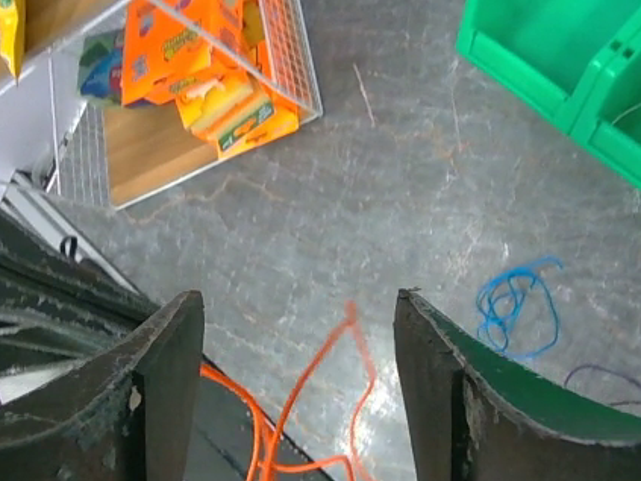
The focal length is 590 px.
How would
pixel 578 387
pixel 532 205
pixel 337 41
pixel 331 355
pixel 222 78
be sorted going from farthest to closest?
pixel 337 41, pixel 331 355, pixel 222 78, pixel 532 205, pixel 578 387

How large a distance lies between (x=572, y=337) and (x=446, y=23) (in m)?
0.291

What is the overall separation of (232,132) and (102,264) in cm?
27.2

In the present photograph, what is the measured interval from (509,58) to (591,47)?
70 mm

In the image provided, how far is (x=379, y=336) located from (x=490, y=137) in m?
0.196

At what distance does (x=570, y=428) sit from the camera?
67 millimetres

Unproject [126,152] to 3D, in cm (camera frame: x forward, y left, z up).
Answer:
(70.4, 23.3, 10.6)

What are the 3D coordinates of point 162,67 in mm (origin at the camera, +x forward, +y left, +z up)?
(490, 132, 145)

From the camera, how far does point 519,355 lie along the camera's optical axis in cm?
46.8

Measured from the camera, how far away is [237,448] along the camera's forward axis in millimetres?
586

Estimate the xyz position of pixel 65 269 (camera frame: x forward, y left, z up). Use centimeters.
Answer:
(14.4, 6.3, -0.7)

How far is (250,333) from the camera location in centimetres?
59.7

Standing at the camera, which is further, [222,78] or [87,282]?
[222,78]

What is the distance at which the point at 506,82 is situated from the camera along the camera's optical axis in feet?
1.523

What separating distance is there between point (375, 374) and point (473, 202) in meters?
0.172

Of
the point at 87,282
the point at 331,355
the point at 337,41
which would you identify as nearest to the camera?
the point at 87,282

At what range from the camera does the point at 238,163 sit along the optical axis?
63.1 cm

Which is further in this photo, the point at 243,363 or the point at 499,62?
the point at 243,363

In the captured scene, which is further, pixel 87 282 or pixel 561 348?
pixel 561 348

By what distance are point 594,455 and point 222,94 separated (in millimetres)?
511

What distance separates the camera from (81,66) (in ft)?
2.175

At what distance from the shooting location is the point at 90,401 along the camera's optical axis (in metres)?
0.082

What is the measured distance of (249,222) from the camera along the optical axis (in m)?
0.615
